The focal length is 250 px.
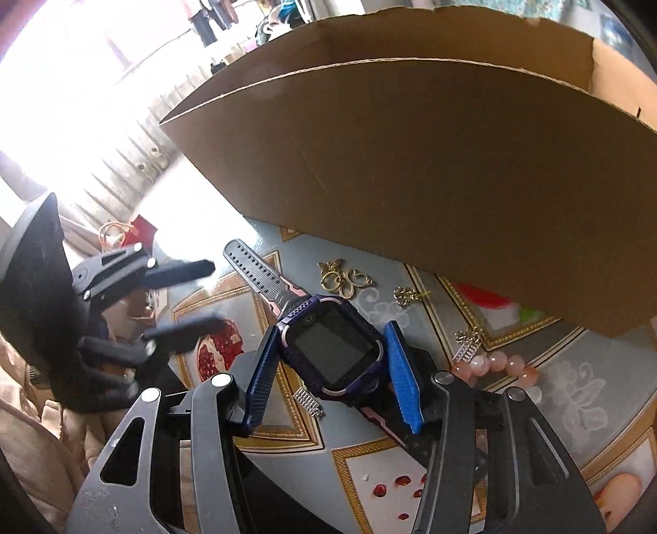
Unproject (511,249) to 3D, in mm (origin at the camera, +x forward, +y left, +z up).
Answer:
(83, -71, 8)

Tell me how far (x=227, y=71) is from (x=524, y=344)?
285 millimetres

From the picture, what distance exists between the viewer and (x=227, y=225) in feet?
0.71

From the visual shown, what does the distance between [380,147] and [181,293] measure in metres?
0.20

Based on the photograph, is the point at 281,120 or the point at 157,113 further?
the point at 157,113

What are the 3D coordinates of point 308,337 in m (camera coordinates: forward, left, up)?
(0.121, 0.013, -0.033)

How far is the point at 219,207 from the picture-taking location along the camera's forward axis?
234 millimetres

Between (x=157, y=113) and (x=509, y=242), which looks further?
(x=157, y=113)

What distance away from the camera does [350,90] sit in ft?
0.20

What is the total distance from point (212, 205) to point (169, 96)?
7.635 ft

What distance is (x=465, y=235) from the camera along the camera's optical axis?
3.72 inches

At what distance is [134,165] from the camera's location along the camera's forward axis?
61.28 inches

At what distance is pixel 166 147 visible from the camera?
1.71 meters

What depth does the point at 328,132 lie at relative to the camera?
0.08m

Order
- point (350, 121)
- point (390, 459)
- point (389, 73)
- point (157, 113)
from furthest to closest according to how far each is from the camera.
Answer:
1. point (157, 113)
2. point (390, 459)
3. point (350, 121)
4. point (389, 73)

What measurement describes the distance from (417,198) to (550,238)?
54 millimetres

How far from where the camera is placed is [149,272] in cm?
14.8
